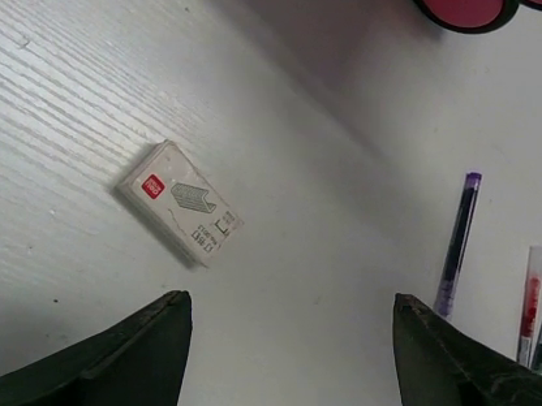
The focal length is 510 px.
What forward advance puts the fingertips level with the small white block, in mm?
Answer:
About 81 millimetres.
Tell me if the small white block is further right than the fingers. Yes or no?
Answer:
No.
